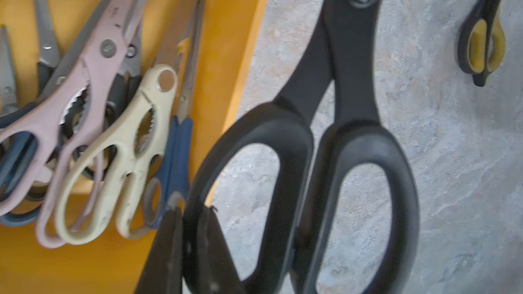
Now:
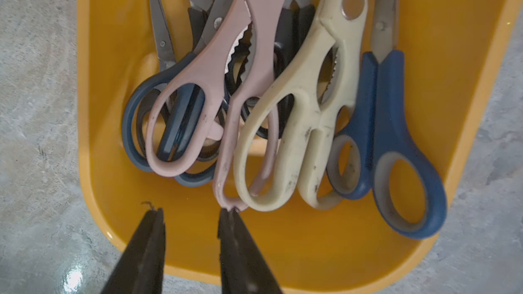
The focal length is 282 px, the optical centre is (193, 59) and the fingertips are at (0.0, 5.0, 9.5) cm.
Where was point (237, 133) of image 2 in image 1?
[65, 176]
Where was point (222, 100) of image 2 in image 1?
[54, 147]
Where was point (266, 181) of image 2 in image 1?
[86, 218]
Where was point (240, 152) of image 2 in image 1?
[62, 194]
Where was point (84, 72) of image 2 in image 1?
out of view
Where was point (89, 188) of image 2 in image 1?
out of view
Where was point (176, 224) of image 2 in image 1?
out of view
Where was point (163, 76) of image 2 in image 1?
[1, 122]
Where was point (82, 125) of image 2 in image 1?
out of view
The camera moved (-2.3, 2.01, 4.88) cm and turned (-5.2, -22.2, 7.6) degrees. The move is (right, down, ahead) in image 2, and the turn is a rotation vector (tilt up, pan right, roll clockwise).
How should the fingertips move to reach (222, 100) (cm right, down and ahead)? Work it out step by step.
In image 1: (54, 147)
Lens distortion: small
Corrected for the turn = (54, 147) rotated by (5.2, 22.2, -7.6) degrees = (184, 121)
Disparity in x = 184 − 222 = -38 px
Pixels from centre = 184 − 193 = -9 px
Depth = (focal length × move right − pixels from centre × move ahead) / disparity = (282 × (-2.3) − (-9) × 4.88) / (-38) = (-648.6 − (-43.92)) / (-38) = -604.68 / (-38) = 15.9 cm
Right of the camera = (x − centre x) × depth / focal length = (222 − 193) × 15.9 / 282 = 1.6 cm
Down from the camera = (y − centre y) × depth / focal length = (100 − 59) × 15.9 / 282 = 2.3 cm
Offset = (right, down, depth) − fingertips = (1.6, 2.3, 15.9) − (0.0, 5.0, 9.5) = (1.6, -2.7, 6.4) cm
Between the fingers? no
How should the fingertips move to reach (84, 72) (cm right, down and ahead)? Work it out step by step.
In image 1: out of view, so can't triangulate
Estimated depth ≈ 12.2 cm
Right of the camera = (x − centre x) × depth / focal length = (84 − 193) × 12.2 / 282 = -4.7 cm
Down from the camera = (y − centre y) × depth / focal length = (72 − 59) × 12.2 / 282 = 0.6 cm
Offset = (right, down, depth) − fingertips = (-4.7, 0.6, 12.2) − (0.0, 5.0, 9.5) = (-4.7, -4.4, 2.7) cm
Between the fingers? no
